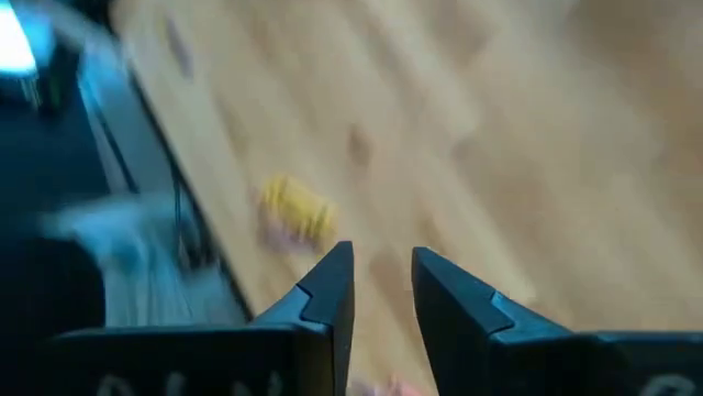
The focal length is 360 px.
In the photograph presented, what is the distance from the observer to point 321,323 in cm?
6.0

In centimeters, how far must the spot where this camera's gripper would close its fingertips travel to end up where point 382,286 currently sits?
26.0

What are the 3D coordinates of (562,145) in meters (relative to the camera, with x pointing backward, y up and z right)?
(-0.267, 0.039, 0.153)

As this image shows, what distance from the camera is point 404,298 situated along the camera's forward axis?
0.348 meters

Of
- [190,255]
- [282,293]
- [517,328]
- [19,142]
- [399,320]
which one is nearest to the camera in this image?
[517,328]

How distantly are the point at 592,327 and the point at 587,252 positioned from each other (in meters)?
0.058

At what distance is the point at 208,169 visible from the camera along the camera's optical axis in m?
0.478

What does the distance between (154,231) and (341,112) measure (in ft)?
1.136

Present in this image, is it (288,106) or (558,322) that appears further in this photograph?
(288,106)

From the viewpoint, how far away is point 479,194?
302mm

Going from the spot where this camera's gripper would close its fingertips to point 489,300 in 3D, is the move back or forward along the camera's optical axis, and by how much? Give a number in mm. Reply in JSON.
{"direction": "back", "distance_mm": 38}

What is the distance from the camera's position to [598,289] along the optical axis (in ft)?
0.868

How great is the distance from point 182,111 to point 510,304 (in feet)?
1.717

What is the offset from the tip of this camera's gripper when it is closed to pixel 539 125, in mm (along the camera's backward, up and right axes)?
(-164, 74, 128)

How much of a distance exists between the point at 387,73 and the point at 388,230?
14.9 cm

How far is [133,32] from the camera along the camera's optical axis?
535mm

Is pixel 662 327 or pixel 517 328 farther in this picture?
pixel 662 327

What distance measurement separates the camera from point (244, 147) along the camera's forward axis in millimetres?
439

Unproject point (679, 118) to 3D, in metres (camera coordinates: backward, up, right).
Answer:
(-0.231, 0.052, 0.210)

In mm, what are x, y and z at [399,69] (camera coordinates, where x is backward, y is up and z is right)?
(-326, 117, 37)

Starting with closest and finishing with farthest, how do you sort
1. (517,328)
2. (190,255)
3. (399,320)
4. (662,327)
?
(517,328) → (662,327) → (399,320) → (190,255)

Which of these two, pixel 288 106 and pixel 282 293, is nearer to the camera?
pixel 288 106

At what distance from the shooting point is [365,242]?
0.364 metres

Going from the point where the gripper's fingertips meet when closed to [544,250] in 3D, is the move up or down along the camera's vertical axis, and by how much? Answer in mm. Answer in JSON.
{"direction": "down", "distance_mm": 23}

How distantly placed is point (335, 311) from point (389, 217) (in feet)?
0.934

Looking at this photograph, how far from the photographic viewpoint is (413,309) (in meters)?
0.344

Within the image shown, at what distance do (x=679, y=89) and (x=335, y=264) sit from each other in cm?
27.1
